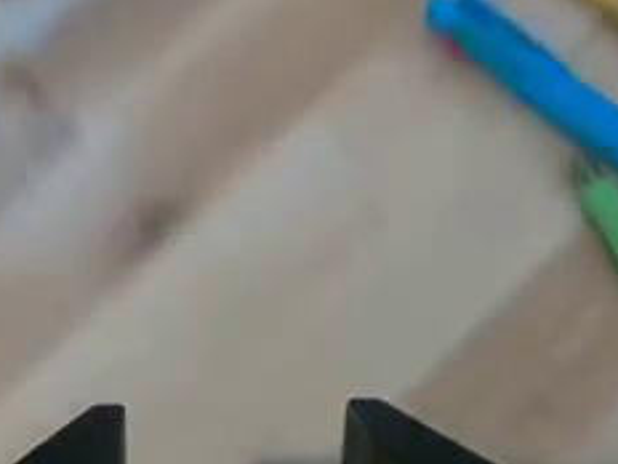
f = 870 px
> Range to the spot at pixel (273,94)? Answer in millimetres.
290 millimetres
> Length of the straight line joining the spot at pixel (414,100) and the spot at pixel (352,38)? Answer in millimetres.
28 millimetres
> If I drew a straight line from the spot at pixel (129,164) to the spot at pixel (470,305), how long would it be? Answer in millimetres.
120 millimetres
